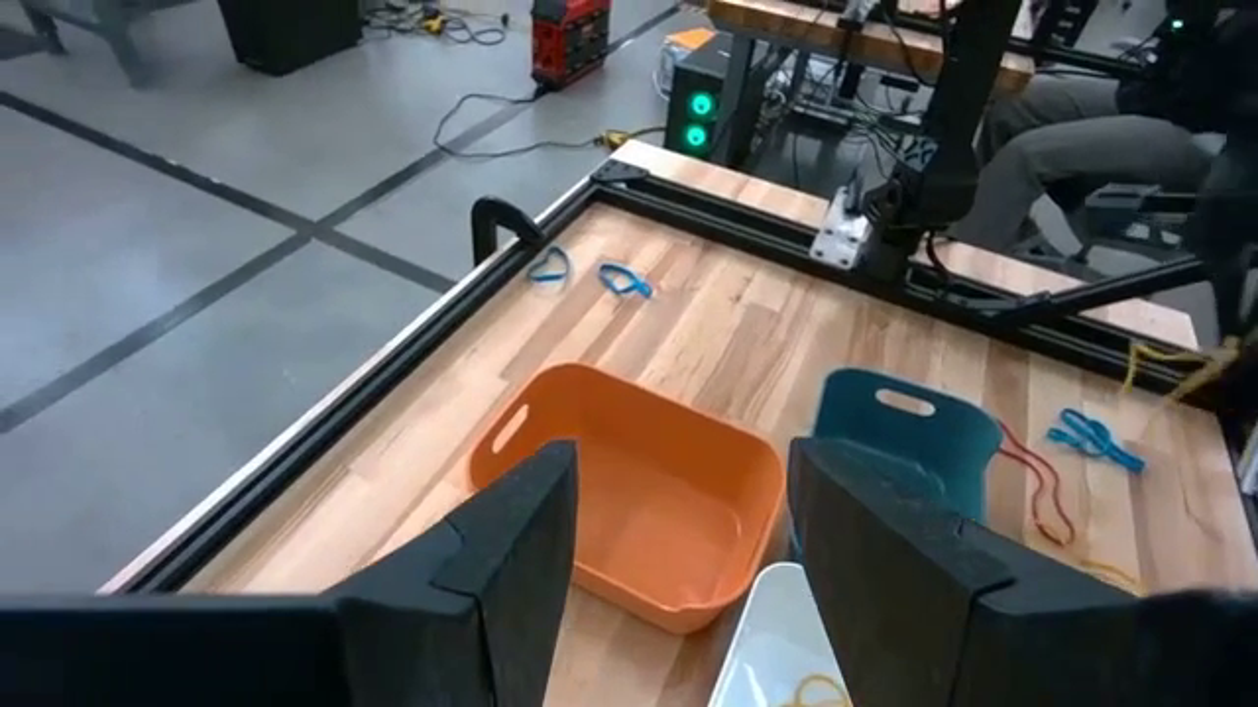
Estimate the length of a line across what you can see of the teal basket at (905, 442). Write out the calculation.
Physical size ≈ 14.4 cm
Edges: (824, 387), (987, 468)
Apparent size = √((987 − 824)² + (468 − 387)²) = 182 px
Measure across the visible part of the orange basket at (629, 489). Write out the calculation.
Physical size ≈ 15.3 cm
Edges: (577, 585), (670, 398)
Apparent size = √((670 − 577)² + (585 − 398)²) = 209 px
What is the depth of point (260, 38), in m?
3.16
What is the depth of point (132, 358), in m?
1.78
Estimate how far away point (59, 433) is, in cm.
157.6
